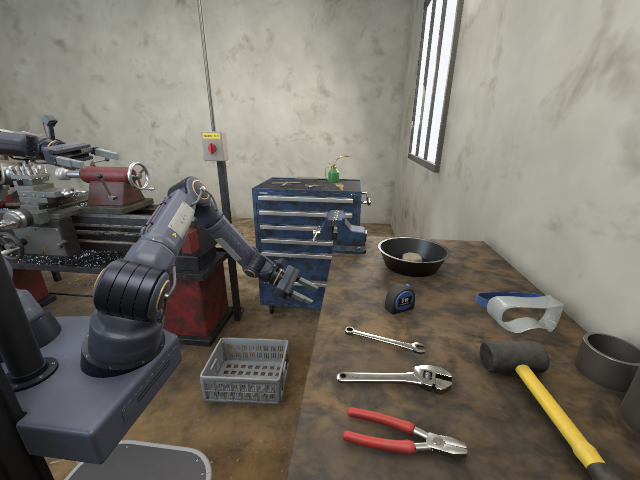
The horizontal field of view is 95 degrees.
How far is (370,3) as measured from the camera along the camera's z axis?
3530 millimetres

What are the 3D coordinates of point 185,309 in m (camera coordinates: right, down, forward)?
(-0.836, 0.432, 1.839)

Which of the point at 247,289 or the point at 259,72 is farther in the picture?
the point at 259,72

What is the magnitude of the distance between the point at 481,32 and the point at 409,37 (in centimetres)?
256.4

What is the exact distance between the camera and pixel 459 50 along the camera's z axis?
5.499 ft

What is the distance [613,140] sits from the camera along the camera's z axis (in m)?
0.639

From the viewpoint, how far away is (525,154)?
970 millimetres

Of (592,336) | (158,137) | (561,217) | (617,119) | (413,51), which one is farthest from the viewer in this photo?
(158,137)

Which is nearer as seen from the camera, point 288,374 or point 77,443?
point 77,443

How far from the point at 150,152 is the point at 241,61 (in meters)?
1.940

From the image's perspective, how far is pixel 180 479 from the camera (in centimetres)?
95.4

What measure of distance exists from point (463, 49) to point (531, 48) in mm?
773

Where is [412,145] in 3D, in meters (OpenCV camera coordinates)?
(0.913, -0.932, 2.918)

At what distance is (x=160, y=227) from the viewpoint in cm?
70.0

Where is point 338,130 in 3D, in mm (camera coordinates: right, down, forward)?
(254, -1504, 4063)

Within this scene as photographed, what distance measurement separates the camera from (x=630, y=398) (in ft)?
1.522

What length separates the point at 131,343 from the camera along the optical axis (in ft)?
1.973

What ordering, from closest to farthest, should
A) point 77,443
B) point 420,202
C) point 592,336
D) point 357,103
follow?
point 77,443 < point 592,336 < point 420,202 < point 357,103

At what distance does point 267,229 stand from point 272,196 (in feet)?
0.762

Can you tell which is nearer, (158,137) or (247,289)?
(247,289)

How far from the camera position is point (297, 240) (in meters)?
1.894

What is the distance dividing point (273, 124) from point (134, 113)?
2.079m

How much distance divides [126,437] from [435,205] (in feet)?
6.974
